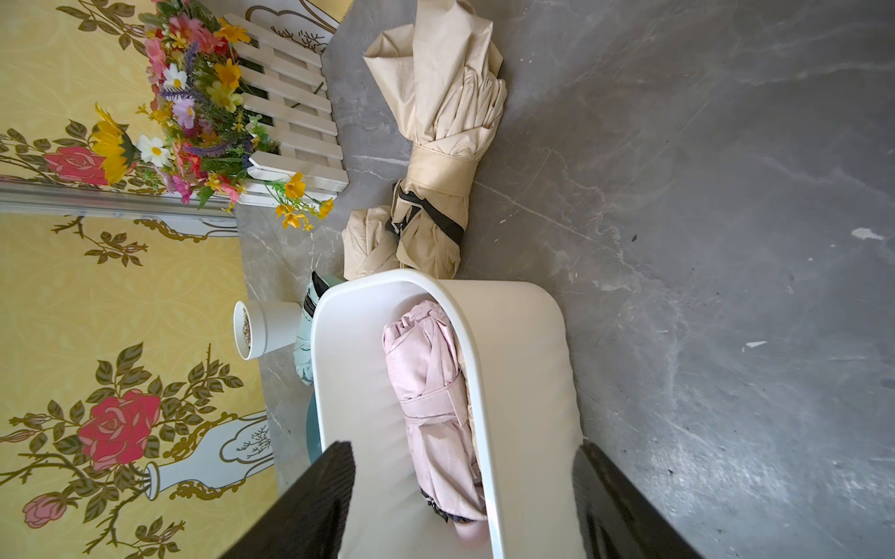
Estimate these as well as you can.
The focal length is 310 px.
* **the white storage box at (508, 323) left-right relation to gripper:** right
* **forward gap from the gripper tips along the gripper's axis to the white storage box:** 8.7 centimetres
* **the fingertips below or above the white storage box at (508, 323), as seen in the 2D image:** below
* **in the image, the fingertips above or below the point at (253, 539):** above
